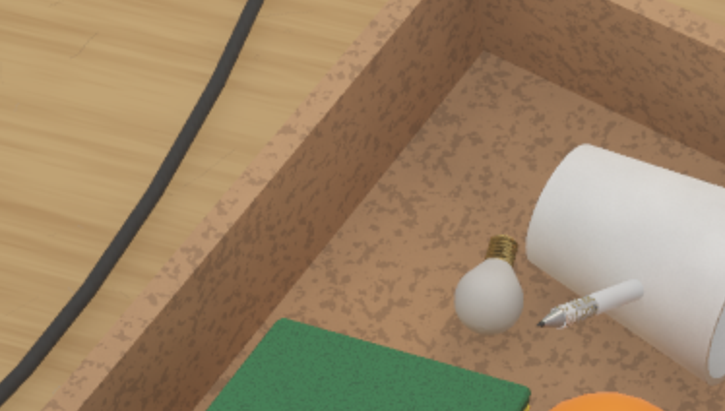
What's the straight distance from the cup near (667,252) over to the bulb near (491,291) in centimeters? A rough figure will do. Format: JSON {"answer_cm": 8}
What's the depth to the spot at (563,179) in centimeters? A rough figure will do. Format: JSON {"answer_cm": 90}
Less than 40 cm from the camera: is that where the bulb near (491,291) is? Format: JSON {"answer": false}
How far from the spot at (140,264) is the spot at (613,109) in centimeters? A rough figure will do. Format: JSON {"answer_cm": 21}
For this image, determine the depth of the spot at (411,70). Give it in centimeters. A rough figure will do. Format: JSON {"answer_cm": 97}
